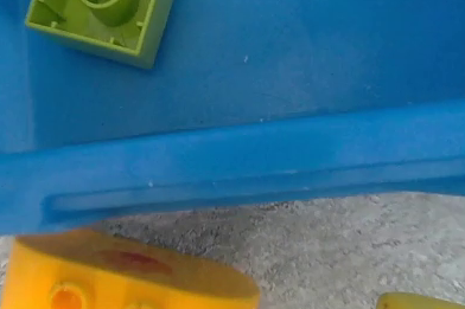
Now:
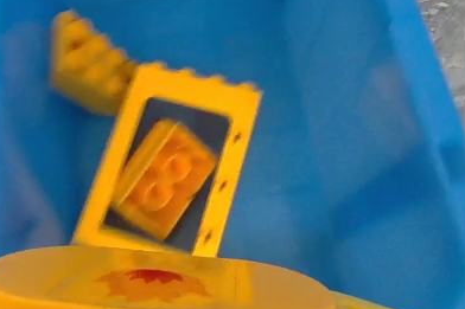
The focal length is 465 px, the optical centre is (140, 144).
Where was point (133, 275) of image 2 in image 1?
moved
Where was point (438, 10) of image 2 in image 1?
out of view
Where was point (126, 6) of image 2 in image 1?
out of view
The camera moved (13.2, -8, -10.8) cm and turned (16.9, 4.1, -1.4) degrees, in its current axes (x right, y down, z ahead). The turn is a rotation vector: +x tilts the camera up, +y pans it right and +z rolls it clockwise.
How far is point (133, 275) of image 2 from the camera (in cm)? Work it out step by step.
In image 1: it moved, so can't triangulate
Estimated depth ≈ 8.6 cm
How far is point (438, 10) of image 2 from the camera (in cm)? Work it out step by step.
In image 1: out of view, so can't triangulate
Estimated depth ≈ 26.6 cm
